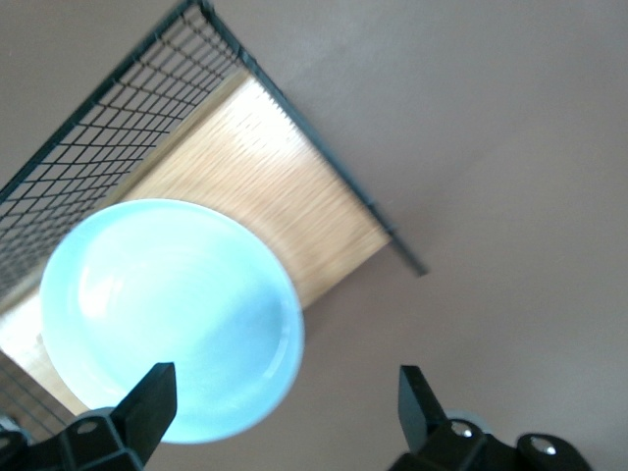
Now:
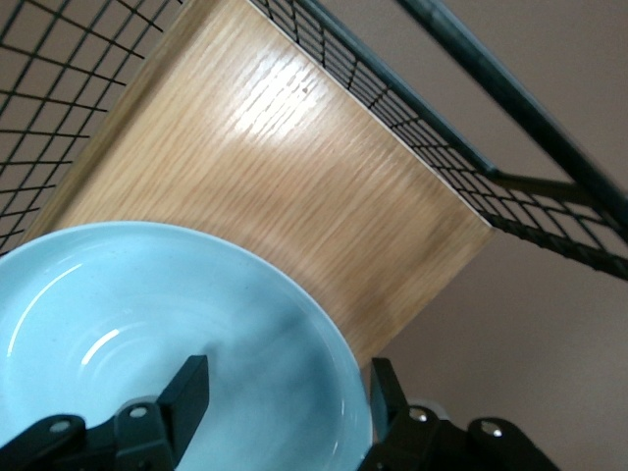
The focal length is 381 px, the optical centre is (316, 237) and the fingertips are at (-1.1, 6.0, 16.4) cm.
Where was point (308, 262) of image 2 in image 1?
[278, 238]
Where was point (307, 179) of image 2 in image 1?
[282, 190]
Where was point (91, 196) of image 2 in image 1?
[151, 181]
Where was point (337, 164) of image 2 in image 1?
[300, 184]
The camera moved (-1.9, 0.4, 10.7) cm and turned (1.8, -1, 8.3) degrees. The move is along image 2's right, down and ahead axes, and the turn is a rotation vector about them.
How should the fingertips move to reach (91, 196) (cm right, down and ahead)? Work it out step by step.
In image 1: (151, 181)
Lens distortion: small
Corrected for the turn = (151, 181) rotated by (-1.8, 1, -8.3) degrees = (154, 217)
Disparity in x = 154 - 91 = 63 px
Pixels from centre = 154 - 316 = -162 px
Depth = (focal length * move right - pixels from centre * move ahead) / disparity = (381 * (-1.9) - (-162) * 10.7) / 63 = (-723.9 - (-1733.4)) / 63 = 1009.5 / 63 = 16.0 cm
Right of the camera = (x - centre x) * depth / focal length = (91 - 316) * 16.0 / 381 = -9.4 cm
Down from the camera = (y - centre y) * depth / focal length = (196 - 237) * 16.0 / 381 = -1.7 cm
From the fingertips = (right, down, depth) - fingertips = (-9.4, -1.7, 16.0) - (-1.1, 6.0, 16.4) = (-8.3, -7.7, -0.4) cm
If I closed now, would that point be between the fingertips? no
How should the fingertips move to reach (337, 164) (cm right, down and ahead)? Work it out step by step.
In image 1: (300, 184)
Lens distortion: small
Corrected for the turn = (300, 184) rotated by (-1.8, 1, -8.3) degrees = (300, 199)
Disparity in x = 300 - 337 = -37 px
Pixels from centre = 300 - 316 = -16 px
Depth = (focal length * move right - pixels from centre * move ahead) / disparity = (381 * (-1.9) - (-16) * 10.7) / (-37) = (-723.9 - (-171.2)) / (-37) = -552.7 / (-37) = 14.9 cm
Right of the camera = (x - centre x) * depth / focal length = (337 - 316) * 14.9 / 381 = 0.8 cm
Down from the camera = (y - centre y) * depth / focal length = (164 - 237) * 14.9 / 381 = -2.9 cm
From the fingertips = (right, down, depth) - fingertips = (0.8, -2.9, 14.9) - (-1.1, 6.0, 16.4) = (1.9, -8.9, -1.5) cm
If I closed now, would that point be between the fingertips? no
